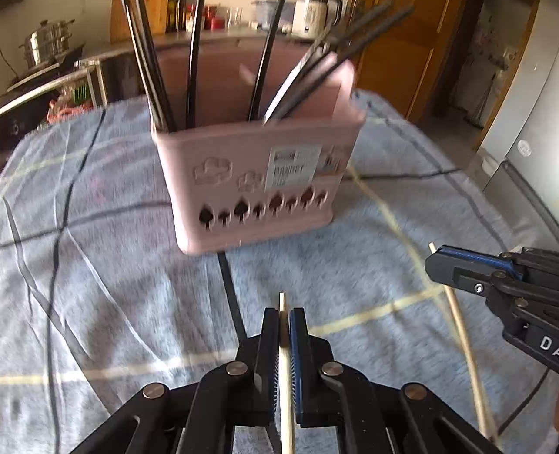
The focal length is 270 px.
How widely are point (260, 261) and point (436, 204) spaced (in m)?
0.231

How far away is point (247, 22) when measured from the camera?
1.146m

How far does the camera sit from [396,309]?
0.197m

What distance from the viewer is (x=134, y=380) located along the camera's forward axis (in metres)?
0.139

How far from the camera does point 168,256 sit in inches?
8.13

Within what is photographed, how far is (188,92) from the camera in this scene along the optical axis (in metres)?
0.157

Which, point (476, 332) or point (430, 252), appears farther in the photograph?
point (430, 252)

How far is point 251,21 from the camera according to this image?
3.746 feet

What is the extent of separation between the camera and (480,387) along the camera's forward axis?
0.488 ft

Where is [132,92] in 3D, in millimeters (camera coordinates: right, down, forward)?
(-783, -731, 1144)

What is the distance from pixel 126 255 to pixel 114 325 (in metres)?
0.064

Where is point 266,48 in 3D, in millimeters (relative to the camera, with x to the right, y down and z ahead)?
(-10, -126, 157)

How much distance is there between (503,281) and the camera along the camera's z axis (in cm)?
9.5

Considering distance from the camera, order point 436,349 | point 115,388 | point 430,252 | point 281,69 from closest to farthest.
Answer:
point 115,388 < point 436,349 < point 281,69 < point 430,252

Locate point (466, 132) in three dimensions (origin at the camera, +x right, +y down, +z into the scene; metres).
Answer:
(2.290, -1.222, 2.561)

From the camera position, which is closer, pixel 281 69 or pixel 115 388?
pixel 115 388

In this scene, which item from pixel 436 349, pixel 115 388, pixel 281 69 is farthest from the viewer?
pixel 281 69

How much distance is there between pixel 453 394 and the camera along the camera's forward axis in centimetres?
14.8

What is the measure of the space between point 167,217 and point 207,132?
0.122 metres

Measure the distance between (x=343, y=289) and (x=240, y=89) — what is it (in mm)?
171

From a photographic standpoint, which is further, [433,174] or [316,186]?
[433,174]

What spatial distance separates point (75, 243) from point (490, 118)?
122.61 inches

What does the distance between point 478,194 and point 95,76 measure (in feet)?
4.231
